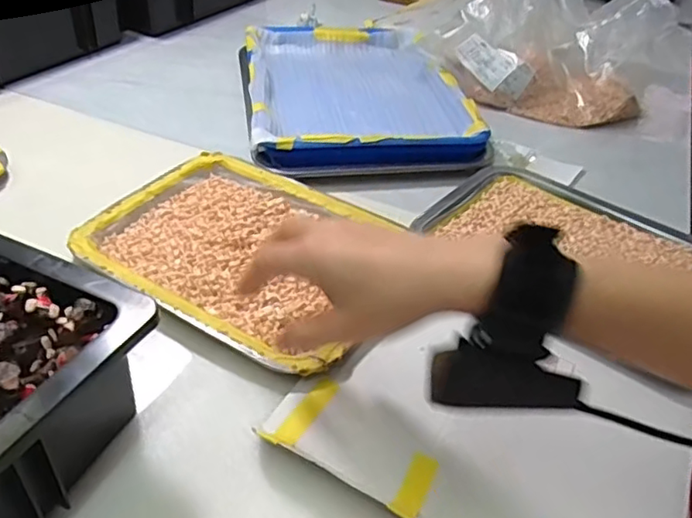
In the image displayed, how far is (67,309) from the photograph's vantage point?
0.346 meters

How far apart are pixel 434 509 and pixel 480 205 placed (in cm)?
32.5

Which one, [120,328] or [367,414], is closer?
[120,328]

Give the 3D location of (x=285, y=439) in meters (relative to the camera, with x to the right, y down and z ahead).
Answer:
(-0.038, 0.112, 0.374)

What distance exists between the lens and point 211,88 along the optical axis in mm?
763

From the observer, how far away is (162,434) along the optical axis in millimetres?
371

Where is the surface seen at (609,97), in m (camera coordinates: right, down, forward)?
(0.328, -0.201, 0.749)

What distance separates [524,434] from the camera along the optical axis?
1.224 feet

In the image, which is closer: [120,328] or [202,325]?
[120,328]

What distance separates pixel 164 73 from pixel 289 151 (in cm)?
29.8

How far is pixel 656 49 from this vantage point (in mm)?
741

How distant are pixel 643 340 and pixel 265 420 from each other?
0.231m

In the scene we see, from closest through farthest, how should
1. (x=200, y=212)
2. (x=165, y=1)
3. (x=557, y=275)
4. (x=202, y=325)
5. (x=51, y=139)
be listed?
1. (x=557, y=275)
2. (x=202, y=325)
3. (x=200, y=212)
4. (x=51, y=139)
5. (x=165, y=1)

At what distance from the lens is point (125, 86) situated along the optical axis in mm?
763

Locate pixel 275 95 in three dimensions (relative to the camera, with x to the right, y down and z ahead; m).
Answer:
(-0.086, -0.199, 0.729)

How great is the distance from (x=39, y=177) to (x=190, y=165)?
0.162 m

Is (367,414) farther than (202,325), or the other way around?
(202,325)

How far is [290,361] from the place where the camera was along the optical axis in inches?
16.14

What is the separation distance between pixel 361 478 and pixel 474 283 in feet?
0.516

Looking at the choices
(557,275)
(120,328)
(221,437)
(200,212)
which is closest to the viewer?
(557,275)

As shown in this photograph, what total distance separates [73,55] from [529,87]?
1.986ft

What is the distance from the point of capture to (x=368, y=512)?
0.344 m

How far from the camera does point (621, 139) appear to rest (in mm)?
722
